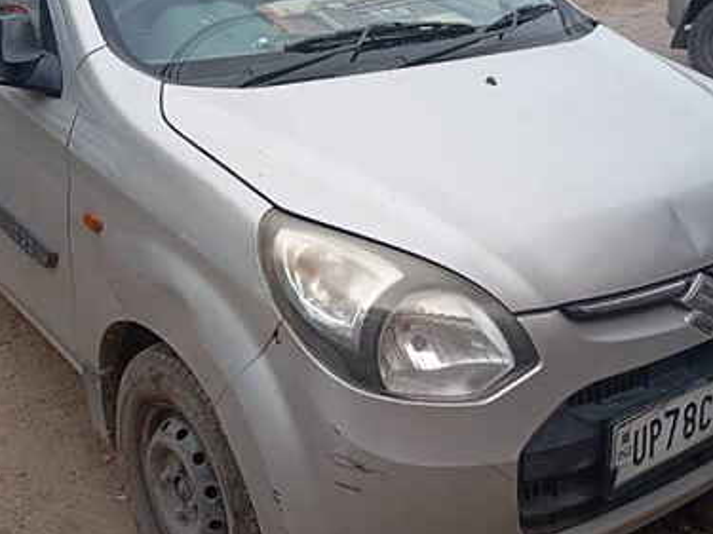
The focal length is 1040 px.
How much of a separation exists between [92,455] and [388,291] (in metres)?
1.41

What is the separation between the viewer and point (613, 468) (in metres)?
1.92

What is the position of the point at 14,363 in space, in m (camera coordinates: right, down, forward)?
(-1.06, 0.30, 3.22)

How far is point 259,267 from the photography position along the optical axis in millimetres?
1828

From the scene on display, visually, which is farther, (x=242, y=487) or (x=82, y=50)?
(x=82, y=50)

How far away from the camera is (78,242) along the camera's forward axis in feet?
7.68

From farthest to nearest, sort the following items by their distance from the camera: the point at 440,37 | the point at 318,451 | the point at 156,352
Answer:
the point at 440,37 → the point at 156,352 → the point at 318,451

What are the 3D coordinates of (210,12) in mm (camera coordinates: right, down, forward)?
(-353, -614, 2488)

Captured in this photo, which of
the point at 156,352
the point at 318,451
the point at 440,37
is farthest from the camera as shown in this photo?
the point at 440,37

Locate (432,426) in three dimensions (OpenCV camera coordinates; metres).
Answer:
(0.12, 0.26, 1.74)

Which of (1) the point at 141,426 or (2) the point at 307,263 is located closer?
(2) the point at 307,263

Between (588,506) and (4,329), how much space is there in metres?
2.18

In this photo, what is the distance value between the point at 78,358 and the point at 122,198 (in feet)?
1.82

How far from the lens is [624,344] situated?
1.85 metres

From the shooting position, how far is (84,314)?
2391 mm

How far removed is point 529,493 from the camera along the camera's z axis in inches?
73.4

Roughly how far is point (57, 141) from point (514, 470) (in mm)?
1280

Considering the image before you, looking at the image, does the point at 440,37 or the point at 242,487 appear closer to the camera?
the point at 242,487

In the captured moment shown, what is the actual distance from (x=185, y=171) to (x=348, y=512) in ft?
2.36

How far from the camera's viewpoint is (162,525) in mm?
2335

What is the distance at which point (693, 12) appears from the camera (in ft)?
20.1

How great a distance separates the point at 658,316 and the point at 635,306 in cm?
6

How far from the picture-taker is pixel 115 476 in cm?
277
